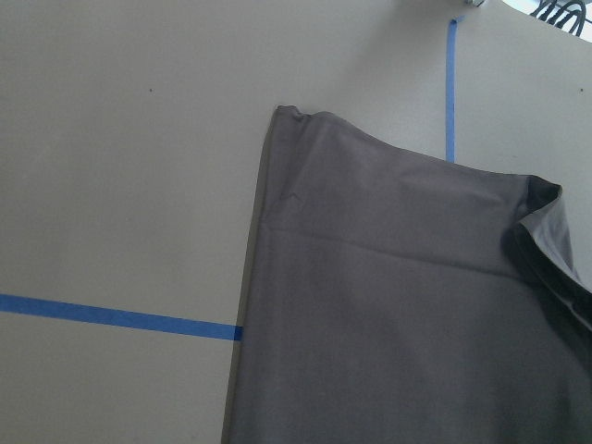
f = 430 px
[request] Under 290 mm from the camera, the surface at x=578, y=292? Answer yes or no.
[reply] no
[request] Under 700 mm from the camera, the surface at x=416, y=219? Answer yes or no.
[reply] yes
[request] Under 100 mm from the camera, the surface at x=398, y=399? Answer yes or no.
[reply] no
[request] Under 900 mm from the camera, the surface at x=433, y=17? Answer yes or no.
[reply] yes
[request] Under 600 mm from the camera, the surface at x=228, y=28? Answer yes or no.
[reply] yes
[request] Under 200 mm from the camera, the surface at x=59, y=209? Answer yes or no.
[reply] no
